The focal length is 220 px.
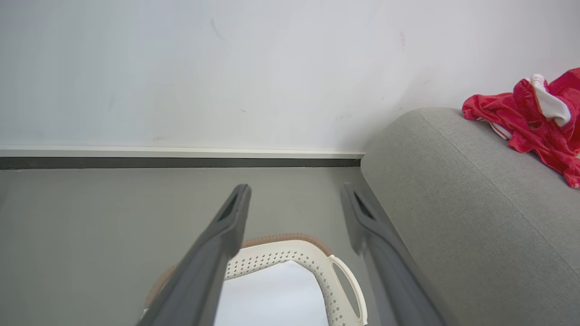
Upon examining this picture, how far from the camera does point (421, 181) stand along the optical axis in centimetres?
47.6

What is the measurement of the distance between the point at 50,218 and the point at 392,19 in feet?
2.83

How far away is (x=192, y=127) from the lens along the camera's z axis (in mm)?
557

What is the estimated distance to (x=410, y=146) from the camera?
1.671 feet

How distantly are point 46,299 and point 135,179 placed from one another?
0.29 m

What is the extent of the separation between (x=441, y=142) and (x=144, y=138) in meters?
0.69

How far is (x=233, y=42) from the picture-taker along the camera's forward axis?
441 mm

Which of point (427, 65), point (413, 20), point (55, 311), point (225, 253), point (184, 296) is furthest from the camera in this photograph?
point (427, 65)

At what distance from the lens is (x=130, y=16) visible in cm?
36.7

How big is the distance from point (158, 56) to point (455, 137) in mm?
622

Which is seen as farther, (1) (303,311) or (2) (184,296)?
(1) (303,311)

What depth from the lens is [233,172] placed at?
670 millimetres

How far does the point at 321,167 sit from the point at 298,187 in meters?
0.15

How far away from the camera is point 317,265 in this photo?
1.372 ft

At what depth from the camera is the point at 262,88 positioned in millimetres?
529

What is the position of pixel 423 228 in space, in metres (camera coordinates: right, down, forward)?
(0.285, 0.119, 0.469)

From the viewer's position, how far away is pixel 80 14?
344 millimetres

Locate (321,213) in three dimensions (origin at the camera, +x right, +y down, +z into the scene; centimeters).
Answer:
(9.3, 12.0, 65.6)

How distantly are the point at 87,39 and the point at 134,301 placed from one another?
479 millimetres

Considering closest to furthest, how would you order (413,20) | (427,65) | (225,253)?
1. (225,253)
2. (413,20)
3. (427,65)

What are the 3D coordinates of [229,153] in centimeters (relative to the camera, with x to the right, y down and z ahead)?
(-17.4, -5.6, 63.8)

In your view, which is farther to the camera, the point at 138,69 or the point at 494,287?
the point at 138,69

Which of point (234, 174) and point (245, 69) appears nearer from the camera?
point (245, 69)
